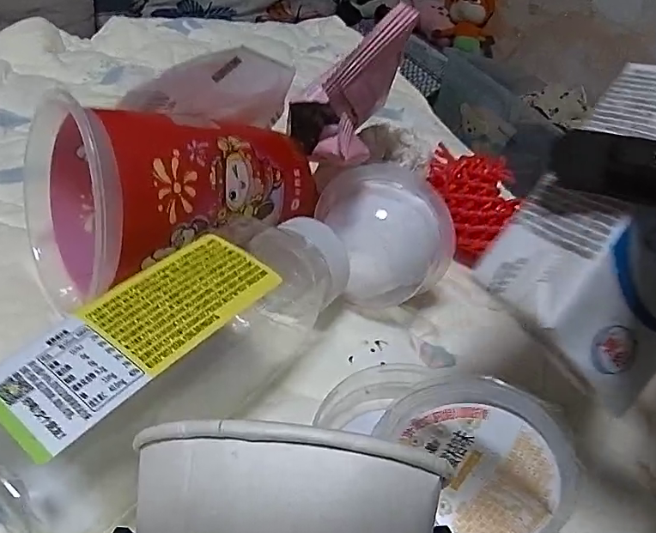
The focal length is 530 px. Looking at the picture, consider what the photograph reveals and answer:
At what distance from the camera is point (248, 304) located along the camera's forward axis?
16.0 cm

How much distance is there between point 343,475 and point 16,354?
0.094 m

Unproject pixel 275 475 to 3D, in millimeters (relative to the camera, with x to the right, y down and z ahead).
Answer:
(-9, 35, 83)

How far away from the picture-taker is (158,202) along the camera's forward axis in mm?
180

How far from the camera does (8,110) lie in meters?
0.329

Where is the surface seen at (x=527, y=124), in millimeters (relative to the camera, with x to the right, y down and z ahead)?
(399, -303, 996)

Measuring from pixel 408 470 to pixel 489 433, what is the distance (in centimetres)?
7.5

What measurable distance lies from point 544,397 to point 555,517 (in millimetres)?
105

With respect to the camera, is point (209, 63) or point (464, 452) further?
point (209, 63)

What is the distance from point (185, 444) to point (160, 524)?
16 millimetres

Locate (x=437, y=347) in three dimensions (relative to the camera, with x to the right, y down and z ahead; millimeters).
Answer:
(53, 37, 249)

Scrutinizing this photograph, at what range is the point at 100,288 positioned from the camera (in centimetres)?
18.2

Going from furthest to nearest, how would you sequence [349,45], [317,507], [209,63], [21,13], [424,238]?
[21,13]
[349,45]
[424,238]
[209,63]
[317,507]

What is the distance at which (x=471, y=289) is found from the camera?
0.296 meters

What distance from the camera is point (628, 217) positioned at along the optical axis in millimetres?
129

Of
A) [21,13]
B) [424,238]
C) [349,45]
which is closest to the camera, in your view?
[424,238]

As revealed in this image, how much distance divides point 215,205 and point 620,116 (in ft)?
0.487

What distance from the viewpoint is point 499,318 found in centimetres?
28.4

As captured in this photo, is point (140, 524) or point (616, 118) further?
point (616, 118)

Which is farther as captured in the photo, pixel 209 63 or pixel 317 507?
pixel 209 63

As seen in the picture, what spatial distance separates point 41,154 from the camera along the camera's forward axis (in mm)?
206

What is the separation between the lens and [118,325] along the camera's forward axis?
5.43 inches

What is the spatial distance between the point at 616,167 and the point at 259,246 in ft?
0.431
